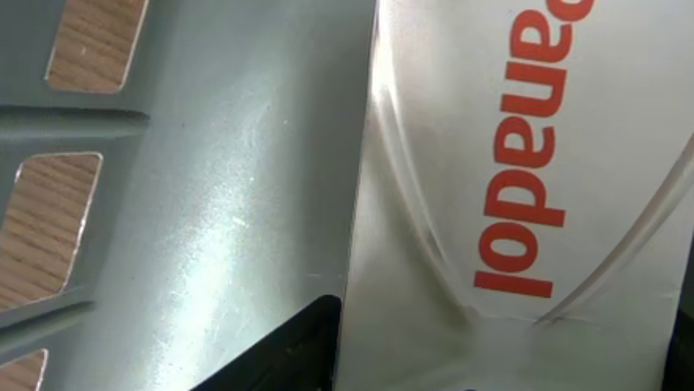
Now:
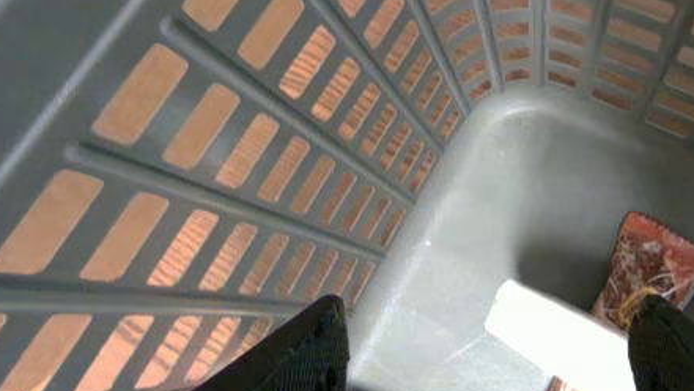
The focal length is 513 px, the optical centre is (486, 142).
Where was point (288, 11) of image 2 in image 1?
out of view
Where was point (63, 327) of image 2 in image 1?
out of view
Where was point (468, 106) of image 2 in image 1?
out of view
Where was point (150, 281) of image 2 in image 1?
out of view
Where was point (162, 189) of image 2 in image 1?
out of view
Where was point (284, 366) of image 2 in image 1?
on the gripper
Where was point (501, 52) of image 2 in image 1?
out of view
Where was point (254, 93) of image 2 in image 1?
out of view
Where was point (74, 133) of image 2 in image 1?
out of view
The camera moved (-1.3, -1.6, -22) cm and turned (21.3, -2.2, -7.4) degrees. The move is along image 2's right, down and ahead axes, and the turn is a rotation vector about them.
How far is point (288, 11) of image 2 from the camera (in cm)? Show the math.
In image 1: out of view, so can't triangulate
Depth by eye: about 15.8 cm
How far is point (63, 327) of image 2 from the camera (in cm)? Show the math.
In image 1: out of view, so can't triangulate
Depth by eye: about 13.2 cm
